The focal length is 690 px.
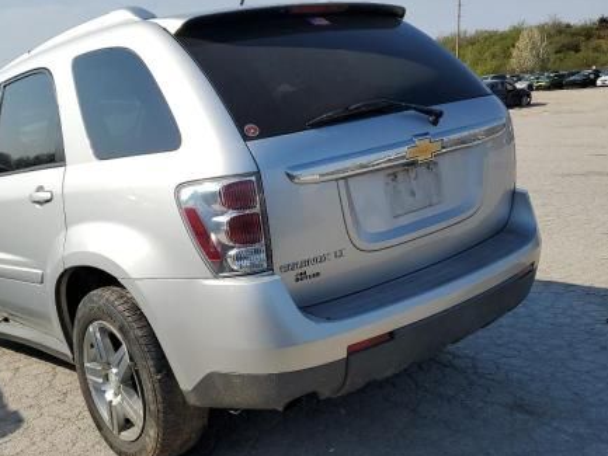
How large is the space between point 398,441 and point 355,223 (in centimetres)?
114

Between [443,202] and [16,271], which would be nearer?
[443,202]

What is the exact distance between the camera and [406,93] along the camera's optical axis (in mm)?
2942

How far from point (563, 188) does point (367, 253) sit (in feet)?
25.6

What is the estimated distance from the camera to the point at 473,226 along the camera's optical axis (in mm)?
3127

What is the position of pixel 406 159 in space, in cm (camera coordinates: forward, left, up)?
(272, -39, 26)

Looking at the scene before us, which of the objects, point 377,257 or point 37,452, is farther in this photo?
point 37,452

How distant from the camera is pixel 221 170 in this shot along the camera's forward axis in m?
2.38

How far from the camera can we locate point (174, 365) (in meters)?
2.60

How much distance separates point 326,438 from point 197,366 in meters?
0.96

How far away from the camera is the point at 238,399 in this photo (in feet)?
8.19

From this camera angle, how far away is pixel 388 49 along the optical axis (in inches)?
123

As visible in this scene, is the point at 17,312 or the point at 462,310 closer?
the point at 462,310

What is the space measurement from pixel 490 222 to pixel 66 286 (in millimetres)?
2002

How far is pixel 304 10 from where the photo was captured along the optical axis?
2994 millimetres

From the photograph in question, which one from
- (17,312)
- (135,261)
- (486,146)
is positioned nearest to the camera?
(135,261)

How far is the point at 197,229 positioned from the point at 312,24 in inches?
44.3

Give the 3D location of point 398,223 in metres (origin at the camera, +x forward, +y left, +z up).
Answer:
(2.75, -0.37, 0.02)

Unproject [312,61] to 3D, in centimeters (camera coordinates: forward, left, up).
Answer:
(281, -3, 67)

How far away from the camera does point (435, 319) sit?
8.95 ft

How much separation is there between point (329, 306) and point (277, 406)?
0.41m

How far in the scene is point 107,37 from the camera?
300 centimetres

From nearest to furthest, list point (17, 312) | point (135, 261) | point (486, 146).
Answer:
point (135, 261)
point (486, 146)
point (17, 312)
